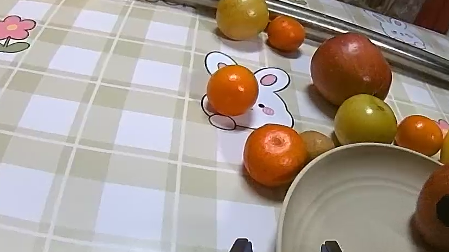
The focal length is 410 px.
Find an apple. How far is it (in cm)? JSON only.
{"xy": [347, 66], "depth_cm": 30.9}
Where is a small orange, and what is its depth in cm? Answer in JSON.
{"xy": [275, 152], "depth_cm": 24.0}
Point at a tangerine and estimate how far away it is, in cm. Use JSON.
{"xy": [284, 30], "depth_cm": 36.6}
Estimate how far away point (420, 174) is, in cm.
29.1
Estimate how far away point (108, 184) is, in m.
0.215
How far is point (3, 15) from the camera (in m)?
0.276
